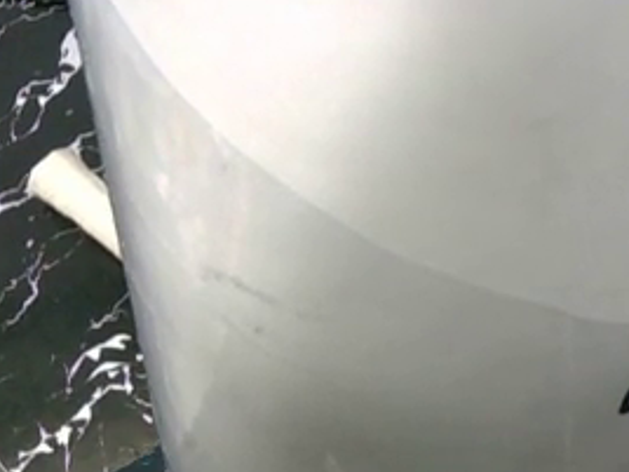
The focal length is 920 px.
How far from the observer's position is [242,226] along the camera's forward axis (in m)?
0.061

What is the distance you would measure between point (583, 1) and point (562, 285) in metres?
0.018

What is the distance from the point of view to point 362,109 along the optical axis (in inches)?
2.12

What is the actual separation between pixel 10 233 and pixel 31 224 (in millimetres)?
12

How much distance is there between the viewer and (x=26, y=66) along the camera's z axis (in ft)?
1.890

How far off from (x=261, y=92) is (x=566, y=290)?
0.023m

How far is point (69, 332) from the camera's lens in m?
0.491

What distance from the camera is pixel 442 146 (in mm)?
54

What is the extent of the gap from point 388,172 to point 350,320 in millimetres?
11

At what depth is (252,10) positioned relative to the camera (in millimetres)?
54

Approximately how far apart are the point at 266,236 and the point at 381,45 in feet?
0.050

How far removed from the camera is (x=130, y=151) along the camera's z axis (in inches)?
2.61

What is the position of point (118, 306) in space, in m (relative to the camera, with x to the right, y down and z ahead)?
(-0.100, 0.037, 0.498)

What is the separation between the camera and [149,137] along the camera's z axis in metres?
0.063

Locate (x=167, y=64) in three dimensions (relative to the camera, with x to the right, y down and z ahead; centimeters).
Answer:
(-0.9, -1.0, 5.9)

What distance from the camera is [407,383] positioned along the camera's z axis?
62 millimetres

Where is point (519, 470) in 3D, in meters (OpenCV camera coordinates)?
(0.015, 0.017, 0.065)
